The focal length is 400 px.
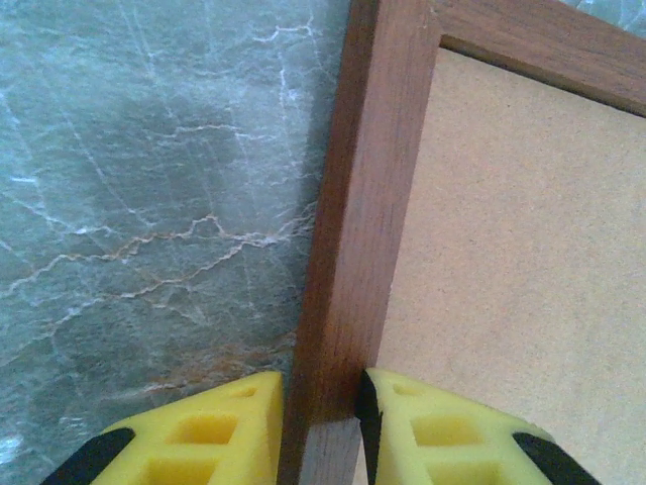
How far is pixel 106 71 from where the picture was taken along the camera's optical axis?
75 millimetres

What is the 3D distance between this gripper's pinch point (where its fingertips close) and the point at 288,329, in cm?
1.7

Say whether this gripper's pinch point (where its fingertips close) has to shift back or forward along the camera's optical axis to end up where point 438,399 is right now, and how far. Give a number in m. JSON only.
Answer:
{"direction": "back", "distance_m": 0.019}

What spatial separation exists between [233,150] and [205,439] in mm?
58

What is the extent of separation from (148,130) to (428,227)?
0.224 feet

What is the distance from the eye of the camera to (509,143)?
10.4 centimetres

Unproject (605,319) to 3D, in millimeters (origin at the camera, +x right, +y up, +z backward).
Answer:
(99, -26, -136)

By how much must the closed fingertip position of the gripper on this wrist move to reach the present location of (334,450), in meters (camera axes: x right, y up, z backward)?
(0.003, -0.014, 0.000)

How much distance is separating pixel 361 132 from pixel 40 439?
9.4cm

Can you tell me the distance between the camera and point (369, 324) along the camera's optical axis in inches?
3.53

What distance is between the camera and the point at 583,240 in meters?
0.123

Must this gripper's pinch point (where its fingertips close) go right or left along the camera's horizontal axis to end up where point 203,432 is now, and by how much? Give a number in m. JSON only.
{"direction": "left", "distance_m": 0.022}

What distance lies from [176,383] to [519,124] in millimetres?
108

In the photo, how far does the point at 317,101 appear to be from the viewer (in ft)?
0.295

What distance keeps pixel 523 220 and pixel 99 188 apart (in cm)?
10.7

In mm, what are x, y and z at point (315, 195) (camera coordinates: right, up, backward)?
(-1, 11, -95)

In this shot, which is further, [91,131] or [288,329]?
[288,329]

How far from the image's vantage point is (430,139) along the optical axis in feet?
0.314

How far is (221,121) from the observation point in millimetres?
84

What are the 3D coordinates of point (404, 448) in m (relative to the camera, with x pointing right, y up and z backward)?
(0.013, -0.031, -0.059)

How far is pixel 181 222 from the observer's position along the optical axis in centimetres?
8.5

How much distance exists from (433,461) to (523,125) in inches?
3.41

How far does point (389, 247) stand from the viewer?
0.087 meters
